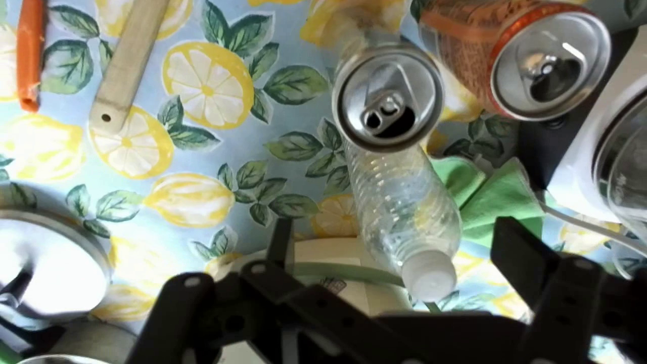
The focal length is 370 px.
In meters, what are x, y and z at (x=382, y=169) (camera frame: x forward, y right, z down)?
(0.246, 0.037, -0.010)

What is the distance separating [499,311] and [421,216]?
0.378 meters

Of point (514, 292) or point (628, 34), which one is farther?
point (514, 292)

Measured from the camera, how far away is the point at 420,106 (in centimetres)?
18.6

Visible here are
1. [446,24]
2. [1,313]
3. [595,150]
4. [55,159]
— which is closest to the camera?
[446,24]

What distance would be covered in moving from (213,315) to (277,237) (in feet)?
0.114

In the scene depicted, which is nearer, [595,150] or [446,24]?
[446,24]

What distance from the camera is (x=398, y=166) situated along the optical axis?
0.242 m

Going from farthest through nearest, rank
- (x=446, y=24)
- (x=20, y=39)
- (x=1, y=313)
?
(x=1, y=313), (x=20, y=39), (x=446, y=24)

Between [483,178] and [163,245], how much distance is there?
0.347m

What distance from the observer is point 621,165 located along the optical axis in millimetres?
307

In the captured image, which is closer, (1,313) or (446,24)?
(446,24)

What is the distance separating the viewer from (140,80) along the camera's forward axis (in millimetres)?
316

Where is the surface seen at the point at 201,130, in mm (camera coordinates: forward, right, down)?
(346, -116, -51)

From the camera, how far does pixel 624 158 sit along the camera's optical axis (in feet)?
1.000

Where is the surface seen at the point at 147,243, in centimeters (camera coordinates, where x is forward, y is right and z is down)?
(41.5, -20.0, 6.6)

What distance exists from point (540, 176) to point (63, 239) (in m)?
0.482

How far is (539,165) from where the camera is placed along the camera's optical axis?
13.97 inches

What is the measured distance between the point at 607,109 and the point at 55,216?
1.741 feet

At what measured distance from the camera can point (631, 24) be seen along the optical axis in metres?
0.317

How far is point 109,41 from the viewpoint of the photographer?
30.1 centimetres

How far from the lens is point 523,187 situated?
13.07 inches

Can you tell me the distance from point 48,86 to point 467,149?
0.386 meters
